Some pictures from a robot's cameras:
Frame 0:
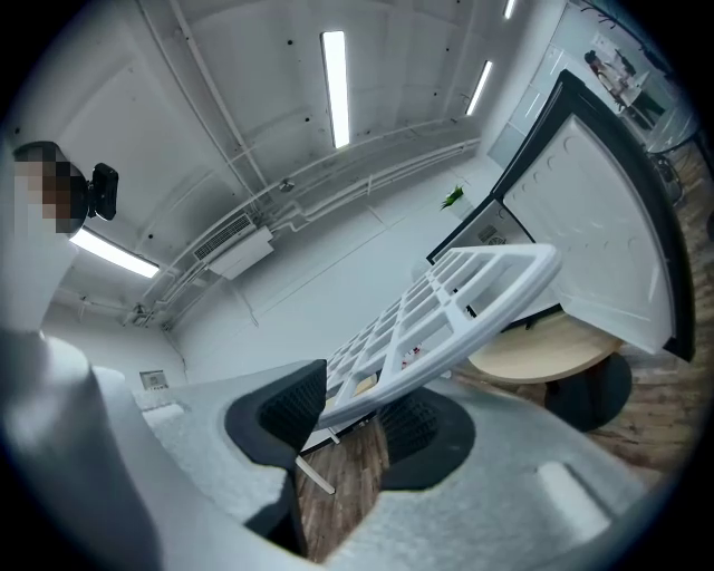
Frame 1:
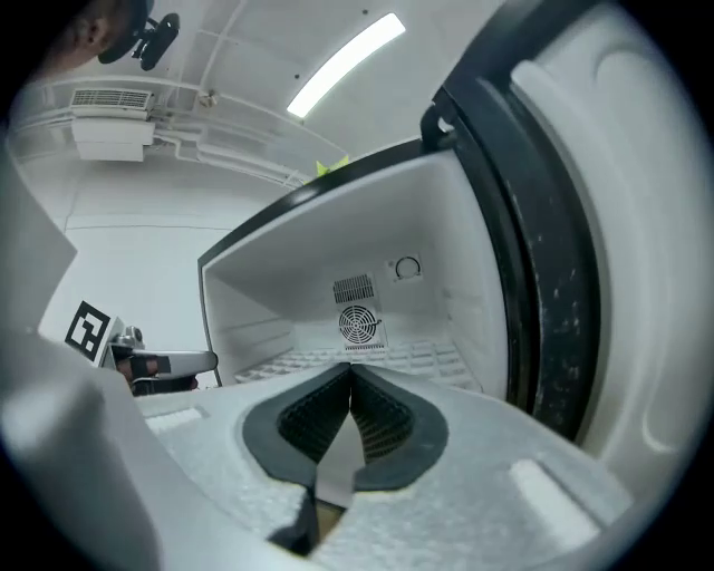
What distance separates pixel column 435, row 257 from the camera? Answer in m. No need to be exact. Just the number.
0.3
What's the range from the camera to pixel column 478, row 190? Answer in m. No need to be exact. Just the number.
0.1
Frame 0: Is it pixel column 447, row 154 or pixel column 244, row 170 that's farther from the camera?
pixel column 447, row 154
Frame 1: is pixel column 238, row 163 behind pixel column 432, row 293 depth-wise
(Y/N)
Y.
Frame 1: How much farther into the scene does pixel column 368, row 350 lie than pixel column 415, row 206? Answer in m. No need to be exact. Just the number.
0.2
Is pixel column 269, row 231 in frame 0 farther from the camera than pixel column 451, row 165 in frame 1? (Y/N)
Y.
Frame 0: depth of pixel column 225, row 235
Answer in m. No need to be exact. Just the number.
1.9
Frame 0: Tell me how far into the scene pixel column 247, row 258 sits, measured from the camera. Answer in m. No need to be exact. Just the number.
2.3
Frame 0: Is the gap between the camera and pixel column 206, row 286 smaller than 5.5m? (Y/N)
Y.
